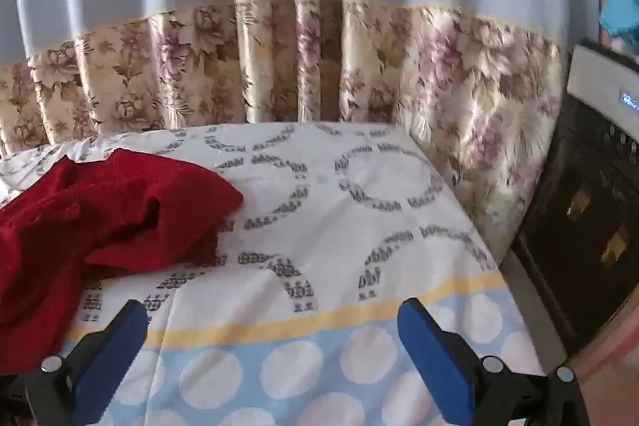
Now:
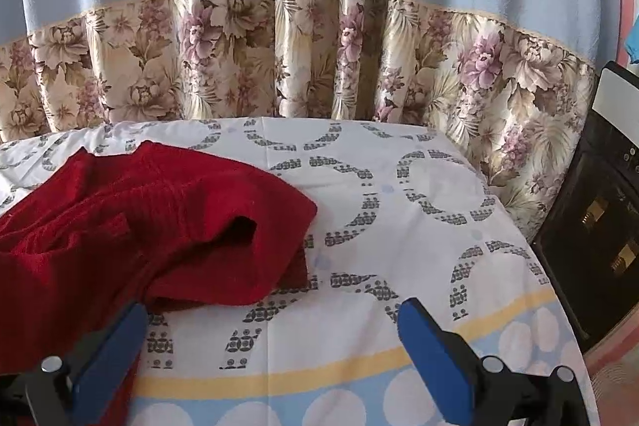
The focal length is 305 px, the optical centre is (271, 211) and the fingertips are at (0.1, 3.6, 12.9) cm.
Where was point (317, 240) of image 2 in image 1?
[237, 225]
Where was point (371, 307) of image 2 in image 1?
[267, 281]
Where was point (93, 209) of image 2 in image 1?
[58, 199]
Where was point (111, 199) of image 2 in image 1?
[72, 192]
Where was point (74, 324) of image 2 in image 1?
[32, 284]
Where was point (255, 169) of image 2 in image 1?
[198, 168]
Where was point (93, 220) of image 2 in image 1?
[55, 206]
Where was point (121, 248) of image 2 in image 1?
[71, 227]
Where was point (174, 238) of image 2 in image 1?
[113, 221]
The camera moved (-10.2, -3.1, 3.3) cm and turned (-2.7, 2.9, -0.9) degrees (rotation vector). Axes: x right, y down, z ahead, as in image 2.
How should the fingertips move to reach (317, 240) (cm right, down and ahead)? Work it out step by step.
Same point in image 1: (237, 225)
Lens distortion: small
Without the rotation = (237, 225) rotated by (2.7, -2.9, 0.9) degrees = (221, 210)
Shift in x = 221 - 317 = -96 px
Pixels from centre = 221 - 271 = -50 px
Depth = (focal length * move right - pixels from centre * move ahead) / shift = (305 * (-10.2) - (-50) * 3.3) / (-96) = (-3111 - (-165)) / (-96) = -2946 / (-96) = 30.7 cm
Right of the camera = (x - centre x) * depth / focal length = (317 - 271) * 30.7 / 305 = 4.6 cm
Down from the camera = (y - centre y) * depth / focal length = (240 - 211) * 30.7 / 305 = 2.9 cm
From the fingertips = (right, down, depth) - fingertips = (4.6, 2.9, 30.7) - (0.1, 3.6, 12.9) = (4.5, -0.7, 17.8) cm
Between the fingers? no
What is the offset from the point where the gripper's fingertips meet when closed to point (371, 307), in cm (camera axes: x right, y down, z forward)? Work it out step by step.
Same point in image 1: (267, 281)
Lens distortion: small
Without the rotation = (267, 281) rotated by (2.7, -2.9, 0.9) degrees = (251, 266)
Shift in x = 251 - 371 = -120 px
Pixels from centre = 251 - 271 = -20 px
Depth = (focal length * move right - pixels from centre * move ahead) / shift = (305 * (-10.2) - (-20) * 3.3) / (-120) = (-3111 - (-66)) / (-120) = -3045 / (-120) = 25.4 cm
Right of the camera ~ 8.9 cm
Down from the camera ~ 8.6 cm
From the fingertips = (right, down, depth) - fingertips = (8.9, 8.6, 25.4) - (0.1, 3.6, 12.9) = (8.8, 5.0, 12.5) cm
Between the fingers? no
